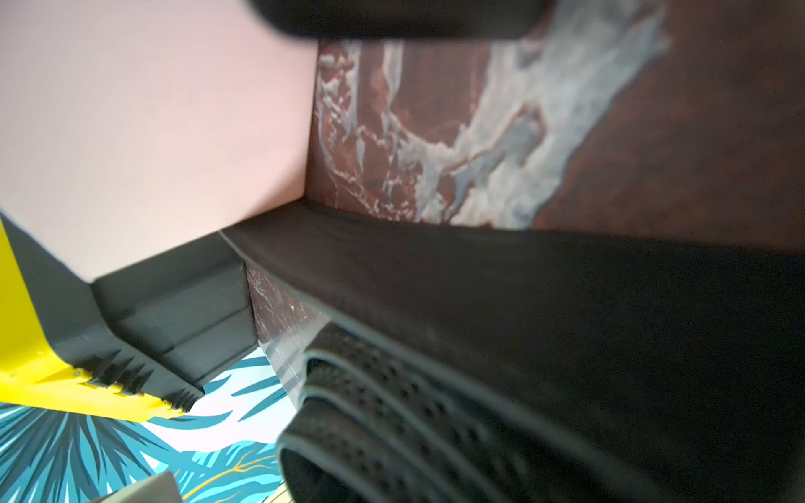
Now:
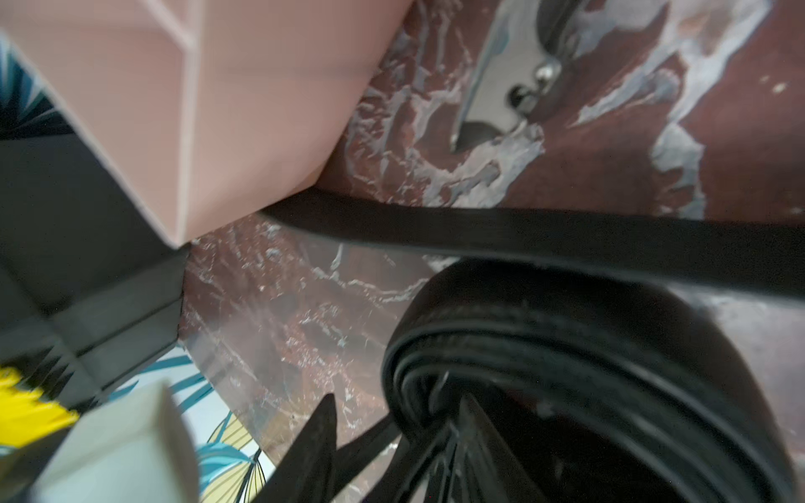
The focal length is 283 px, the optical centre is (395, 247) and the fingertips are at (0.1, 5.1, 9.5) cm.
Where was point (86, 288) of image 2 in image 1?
[147, 298]
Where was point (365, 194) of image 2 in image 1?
[349, 198]
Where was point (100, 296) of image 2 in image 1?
[160, 305]
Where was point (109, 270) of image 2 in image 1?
[168, 281]
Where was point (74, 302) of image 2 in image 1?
[138, 310]
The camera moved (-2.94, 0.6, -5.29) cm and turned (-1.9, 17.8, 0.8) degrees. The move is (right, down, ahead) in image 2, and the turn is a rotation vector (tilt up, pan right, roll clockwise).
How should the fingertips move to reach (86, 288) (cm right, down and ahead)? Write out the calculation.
Same point in image 1: (147, 298)
Lens distortion: small
Corrected for the turn = (147, 298) rotated by (1.9, -17.8, -0.8) degrees = (-72, 315)
Shift in x = -72 - 86 = -158 px
Pixels from centre = -72 - 395 = -467 px
Depth = (focal length * move right - pixels from centre * move ahead) / shift = (283 * (-2.94) - (-467) * (-5.29)) / (-158) = (-832.02 - 2470.43) / (-158) = -3302.45 / (-158) = 20.9 cm
Right of the camera: about -22.9 cm
Down from the camera: about 2.9 cm
From the fingertips = (right, down, depth) - fingertips = (-22.9, 2.9, 20.9) - (0.1, 5.1, 9.5) = (-23.0, -2.2, 11.4) cm
Would closing now pinch that exact spot? no
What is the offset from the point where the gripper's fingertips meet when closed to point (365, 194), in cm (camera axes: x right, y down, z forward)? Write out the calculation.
Same point in image 1: (349, 198)
Lens distortion: small
Corrected for the turn = (349, 198) rotated by (1.9, -17.8, -0.8) degrees = (249, 184)
Shift in x = 249 - 365 = -116 px
Pixels from centre = 249 - 395 = -146 px
Depth = (focal length * move right - pixels from centre * move ahead) / shift = (283 * (-2.94) - (-146) * (-5.29)) / (-116) = (-832.02 - 772.34) / (-116) = -1604.36 / (-116) = 13.8 cm
Right of the camera: about -1.5 cm
Down from the camera: about -2.4 cm
From the fingertips = (right, down, depth) - fingertips = (-1.5, -2.4, 13.8) - (0.1, 5.1, 9.5) = (-1.6, -7.5, 4.3) cm
Would closing now pinch that exact spot? no
